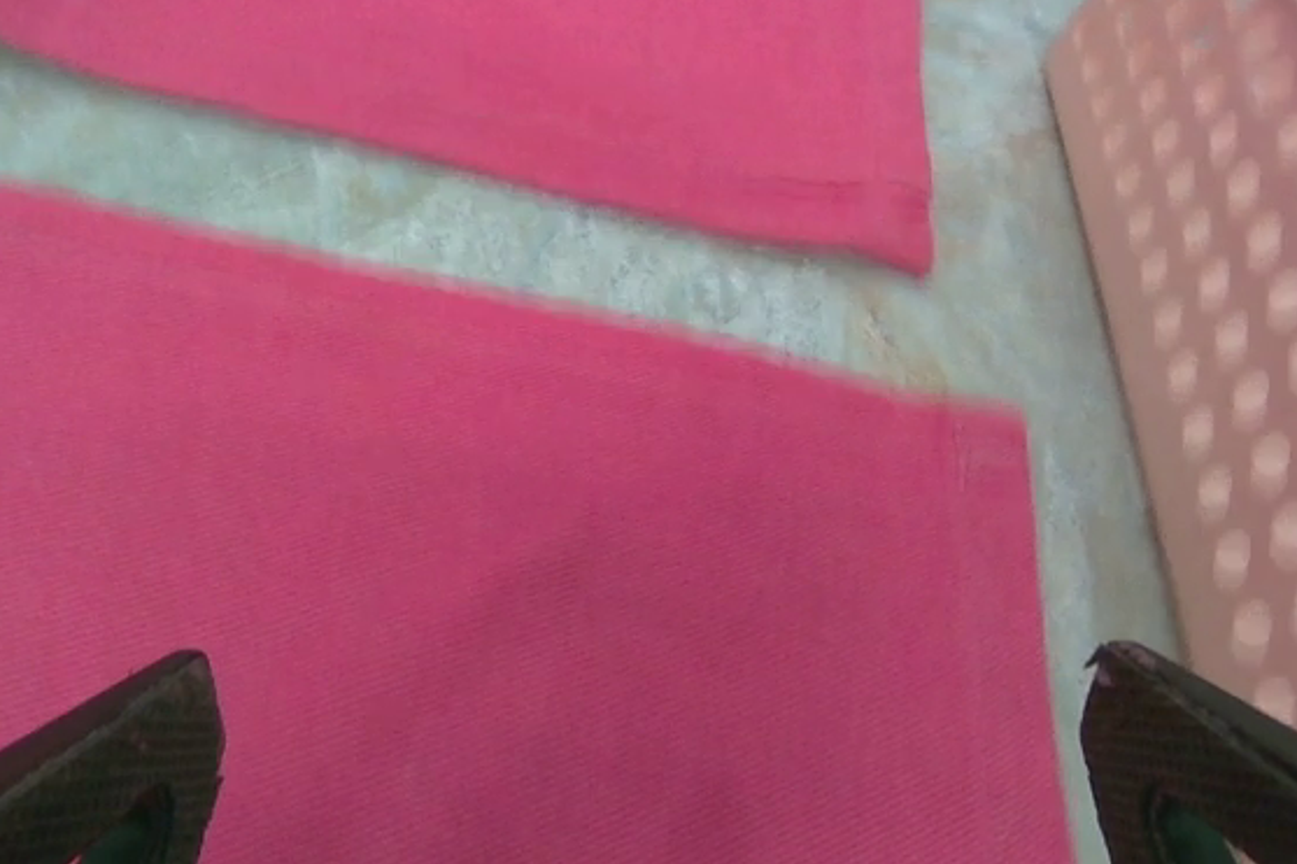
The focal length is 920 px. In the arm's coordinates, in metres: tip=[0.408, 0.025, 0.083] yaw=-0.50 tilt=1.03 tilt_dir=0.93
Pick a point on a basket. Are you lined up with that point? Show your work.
Basket: at (1209, 68)
Where the gripper would land if lowered straight down: (556, 791)
Gap right in the picture ≈ 0.145 m
Gap up in the picture ≈ 0.154 m
Picture right, in the arm's axes = (cos(yaw), sin(yaw)) = (cos(-0.50), sin(-0.50)) = (0.878, -0.479)
Picture up, in the arm's axes = (-sin(yaw), cos(yaw)) = (0.479, 0.878)
Move = gap right × picture right + gap up × picture up = 0.145 × (0.878, -0.479) + 0.154 × (0.479, 0.878) = (0.201, 0.066) m
Goal = tip + move = (0.408, 0.025) + (0.201, 0.066) = (0.609, 0.091) m
Length of the move = √(0.201² + 0.066²) = 0.212 m
Lined up (within 0.02 m)? 0.212 ≥ 0.02, so no
